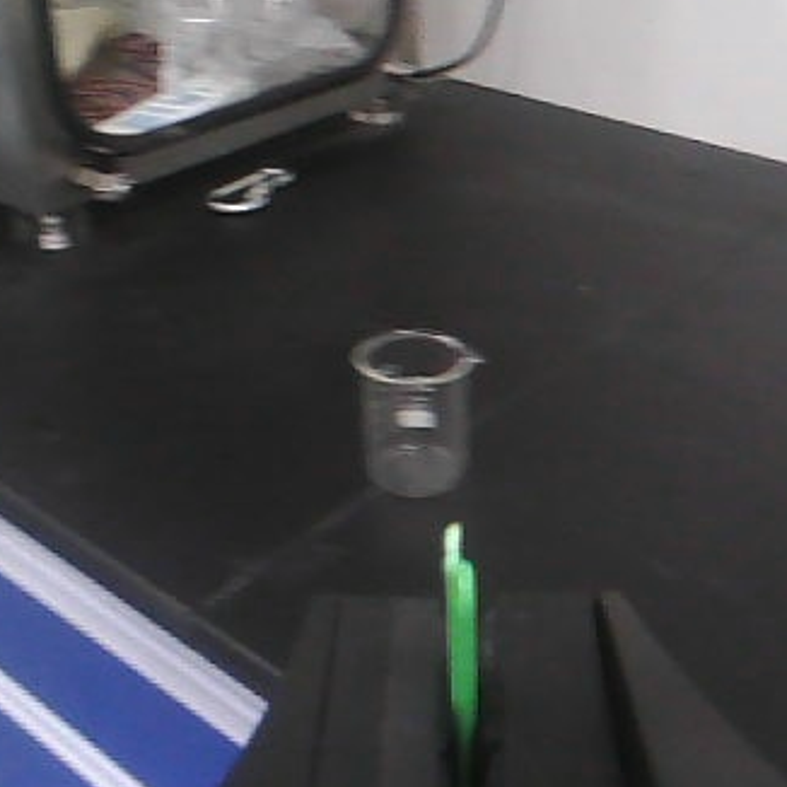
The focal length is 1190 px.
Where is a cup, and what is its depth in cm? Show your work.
Location: (414, 370)
Edges: (416, 331), (416, 496)
Size in the image = 496 − 331 = 165 px
Actual size ≈ 8.7 cm
Depth = focal length × actual size / size in the image = 1190 × 8.7 / 165 = 62.7 cm
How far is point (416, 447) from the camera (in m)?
0.616
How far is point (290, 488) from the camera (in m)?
0.634
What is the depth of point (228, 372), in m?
0.740
